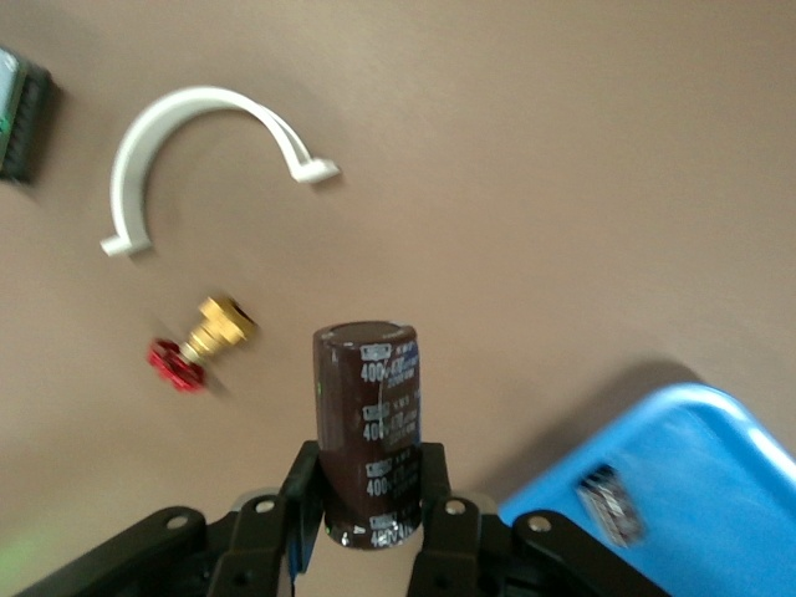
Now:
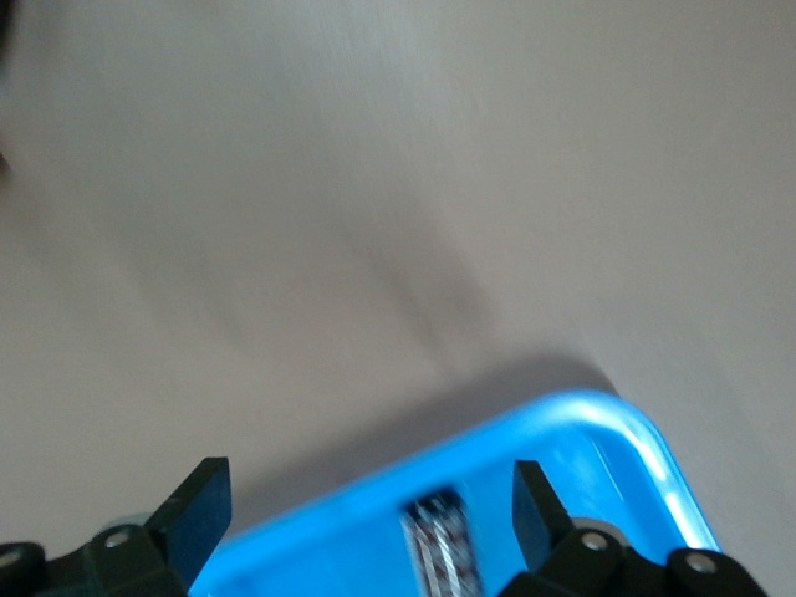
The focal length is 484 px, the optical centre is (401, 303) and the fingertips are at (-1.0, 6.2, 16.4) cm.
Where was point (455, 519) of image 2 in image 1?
[614, 481]
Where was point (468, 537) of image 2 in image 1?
[625, 492]
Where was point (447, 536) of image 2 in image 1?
[611, 493]
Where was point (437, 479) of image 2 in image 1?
[594, 461]
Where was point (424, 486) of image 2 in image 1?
[591, 467]
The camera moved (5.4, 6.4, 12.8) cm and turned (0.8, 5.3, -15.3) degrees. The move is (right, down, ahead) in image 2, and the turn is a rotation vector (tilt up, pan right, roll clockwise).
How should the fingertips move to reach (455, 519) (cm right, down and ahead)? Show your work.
Same point in image 1: (614, 481)
Lens distortion: small
Without the rotation = (614, 481) rotated by (-0.8, -5.3, 15.3) degrees = (511, 526)
Parallax in x = 511 - 455 = 56 px
Pixels from centre = 511 - 401 = 110 px
Depth = (focal length · move right - pixels from centre · move ahead) / parallax = (484 · 5.4 - 110 · 12.8) / 56 = (2613.6 - 1408) / 56 = 1205.6 / 56 = 21.5 cm
Right of the camera = (x - centre x) · depth / focal length = (455 - 401) · 21.5 / 484 = 2.4 cm
Down from the camera = (y - centre y) · depth / focal length = (519 - 303) · 21.5 / 484 = 9.6 cm
From the fingertips = (right, down, depth) - fingertips = (2.4, 9.6, 21.5) - (-1.0, 6.2, 16.4) = (3.4, 3.4, 5.1) cm
Would the fingertips close on that exact spot? no
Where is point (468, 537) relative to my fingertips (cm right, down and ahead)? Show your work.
Same point in image 1: (625, 492)
Lens distortion: small
Without the rotation = (625, 492) rotated by (-0.8, -5.3, 15.3) degrees = (518, 539)
Parallax in x = 518 - 468 = 50 px
Pixels from centre = 518 - 401 = 117 px
Depth = (focal length · move right - pixels from centre · move ahead) / parallax = (484 · 5.4 - 117 · 12.8) / 50 = (2613.6 - 1497.6) / 50 = 1116 / 50 = 22.3 cm
Right of the camera = (x - centre x) · depth / focal length = (468 - 401) · 22.3 / 484 = 3.1 cm
Down from the camera = (y - centre y) · depth / focal length = (537 - 303) · 22.3 / 484 = 10.8 cm
From the fingertips = (right, down, depth) - fingertips = (3.1, 10.8, 22.3) - (-1.0, 6.2, 16.4) = (4.1, 4.6, 5.9) cm
Would the fingertips close on that exact spot? no
